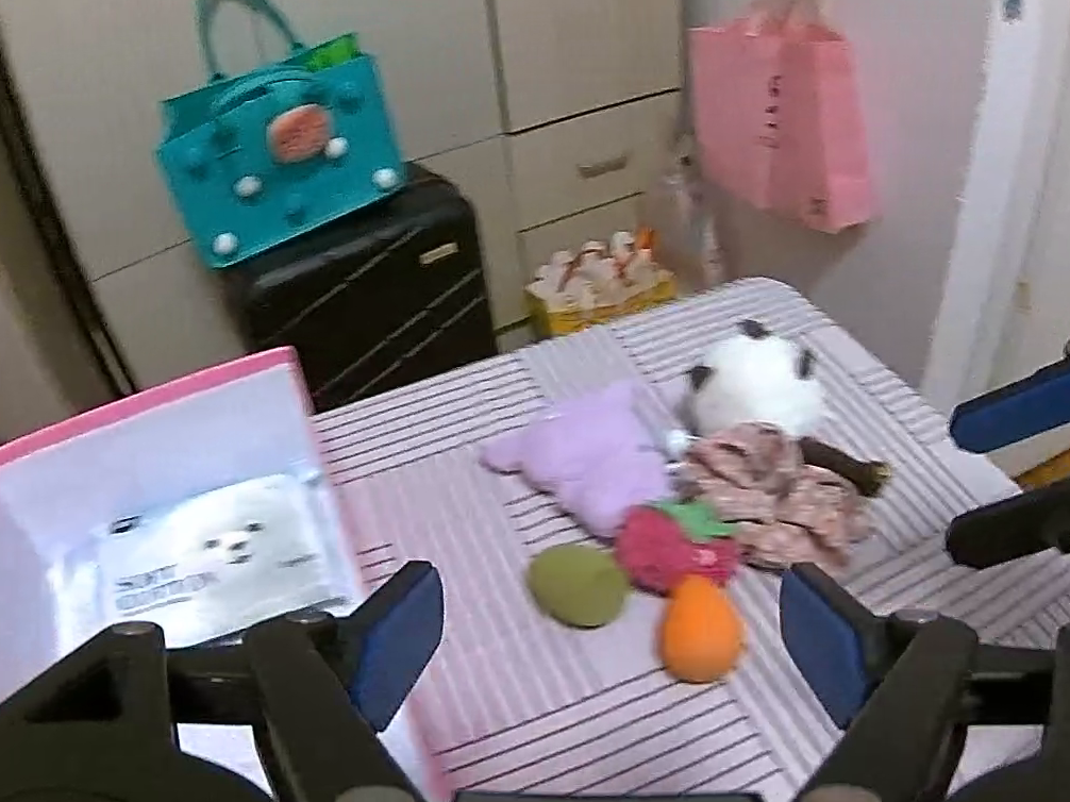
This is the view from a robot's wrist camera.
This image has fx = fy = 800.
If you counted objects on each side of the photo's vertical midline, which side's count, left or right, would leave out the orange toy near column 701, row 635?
Left.

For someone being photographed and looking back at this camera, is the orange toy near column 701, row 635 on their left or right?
Left.

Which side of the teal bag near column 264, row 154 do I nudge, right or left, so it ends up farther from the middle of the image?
Right.

